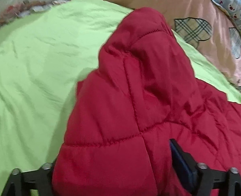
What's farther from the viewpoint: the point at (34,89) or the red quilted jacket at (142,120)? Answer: The point at (34,89).
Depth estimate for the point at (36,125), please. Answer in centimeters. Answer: ~14.4 centimetres.
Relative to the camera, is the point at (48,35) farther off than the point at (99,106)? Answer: Yep.
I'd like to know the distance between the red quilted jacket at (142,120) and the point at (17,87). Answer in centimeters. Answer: ~20.3 centimetres.
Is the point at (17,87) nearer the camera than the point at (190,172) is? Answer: Nope.
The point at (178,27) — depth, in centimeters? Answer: ~45.6 centimetres.
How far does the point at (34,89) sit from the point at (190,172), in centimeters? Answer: ~22.4 centimetres.
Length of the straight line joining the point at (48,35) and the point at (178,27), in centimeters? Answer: ~51.1 centimetres.
